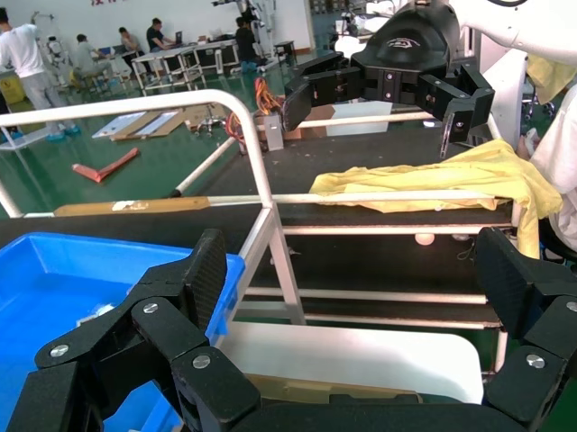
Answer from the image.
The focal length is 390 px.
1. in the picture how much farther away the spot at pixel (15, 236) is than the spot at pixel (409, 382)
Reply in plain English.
Roughly 0.171 metres farther from the camera.
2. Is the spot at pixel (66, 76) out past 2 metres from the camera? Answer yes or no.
yes
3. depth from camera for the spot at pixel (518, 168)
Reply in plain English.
The spot at pixel (518, 168) sits about 1.039 metres away.
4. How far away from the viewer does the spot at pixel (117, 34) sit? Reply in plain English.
Estimated at 6.036 metres.
